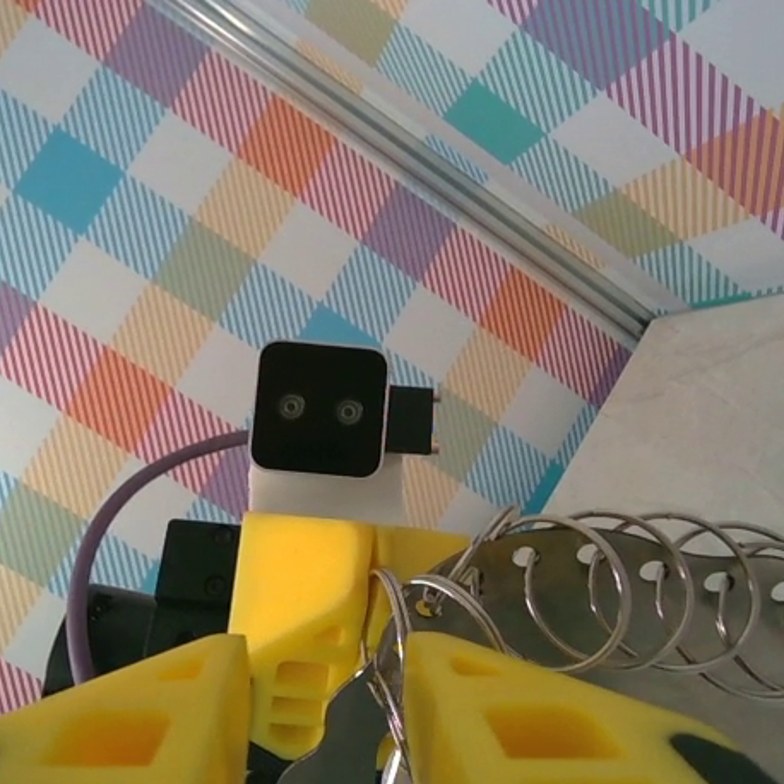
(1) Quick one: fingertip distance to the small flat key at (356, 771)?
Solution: ~5.5 centimetres
